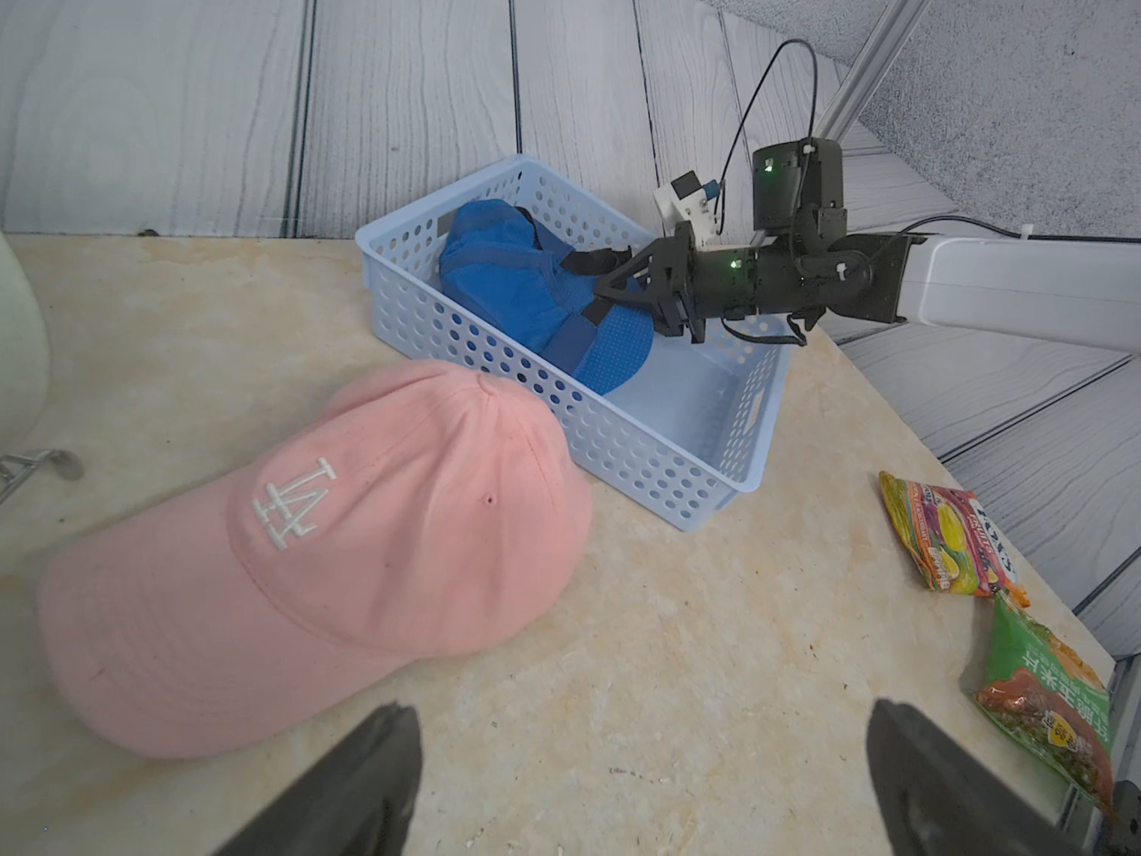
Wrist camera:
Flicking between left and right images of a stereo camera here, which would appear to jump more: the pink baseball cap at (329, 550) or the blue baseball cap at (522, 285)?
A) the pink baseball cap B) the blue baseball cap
A
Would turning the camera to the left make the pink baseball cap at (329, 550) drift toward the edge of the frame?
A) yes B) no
B
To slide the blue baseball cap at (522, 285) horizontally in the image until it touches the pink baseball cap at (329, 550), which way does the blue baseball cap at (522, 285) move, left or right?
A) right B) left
B
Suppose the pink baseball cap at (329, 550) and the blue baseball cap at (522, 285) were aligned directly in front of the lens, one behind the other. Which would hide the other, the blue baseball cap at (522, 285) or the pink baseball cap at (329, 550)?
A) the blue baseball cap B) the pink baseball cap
B
